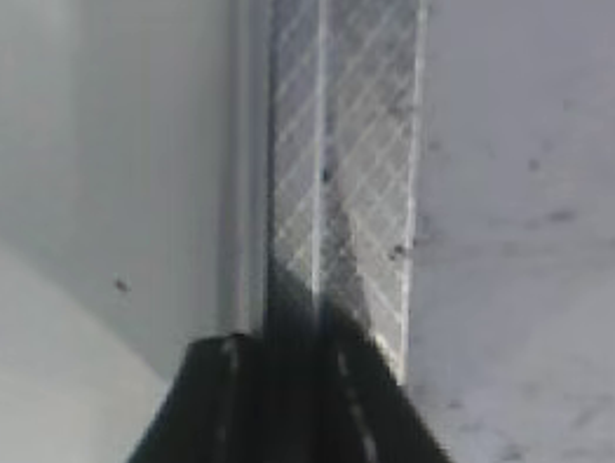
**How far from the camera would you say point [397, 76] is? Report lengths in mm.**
roughly 115mm

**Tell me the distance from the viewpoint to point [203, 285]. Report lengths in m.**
roughly 0.126m

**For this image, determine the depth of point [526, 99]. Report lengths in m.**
roughly 0.119m

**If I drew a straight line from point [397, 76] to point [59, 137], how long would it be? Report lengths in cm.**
roughly 3.4cm

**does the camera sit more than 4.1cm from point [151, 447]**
yep

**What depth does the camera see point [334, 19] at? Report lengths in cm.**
roughly 11.1cm

